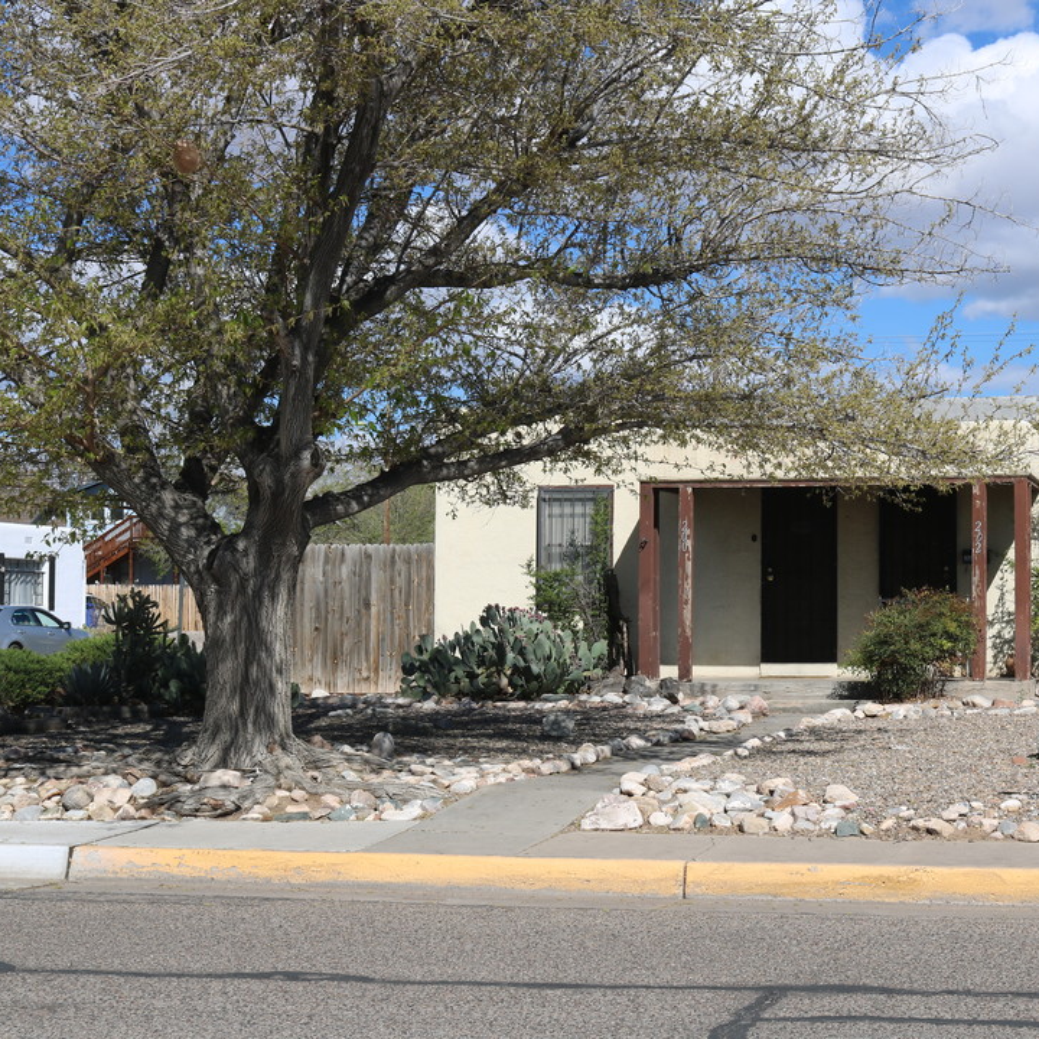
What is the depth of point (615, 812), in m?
9.680
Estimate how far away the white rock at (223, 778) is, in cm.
1071.1
